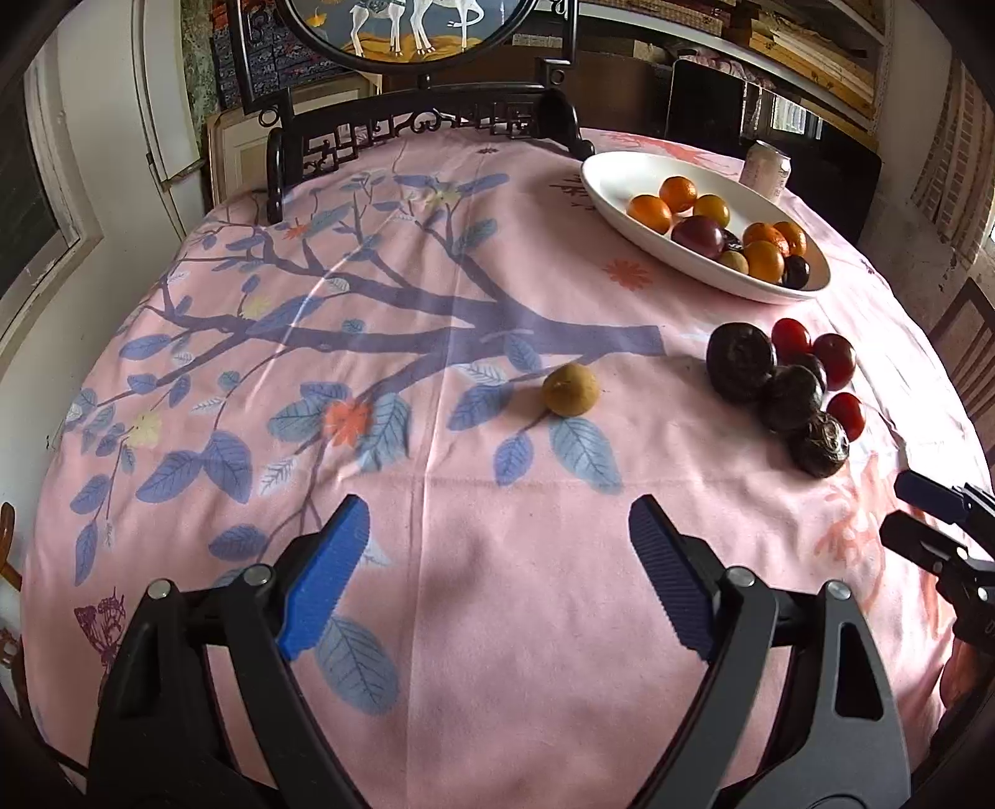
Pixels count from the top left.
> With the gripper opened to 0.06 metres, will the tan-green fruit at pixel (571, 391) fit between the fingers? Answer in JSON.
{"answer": true}
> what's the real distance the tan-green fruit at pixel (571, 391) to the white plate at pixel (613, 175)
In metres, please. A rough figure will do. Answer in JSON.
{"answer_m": 0.28}
